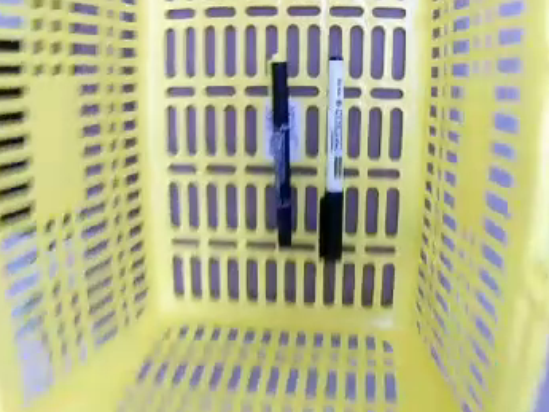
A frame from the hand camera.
Quick one: depth of the pen at x=280, y=151 in meters? Leave out the unit.
0.376
What is the distance between point x=193, y=126 and the pen at x=280, y=151, measured point to point in meters? Leave out the unit.
0.065
Can you tell how far point x=193, y=126 is from the camera in meters? Leave out the unit.
0.392
What distance separates point x=349, y=215 from the camera in meters? Leave out the unit.
0.390
Point x=535, y=310 closer than point x=121, y=150?
Yes.
Using depth, how far is point x=349, y=215 from point x=56, y=376 in meters? Leave out the unit.
0.215
Can you tell if point x=59, y=373 is closer to the camera than point x=129, y=40?
Yes.
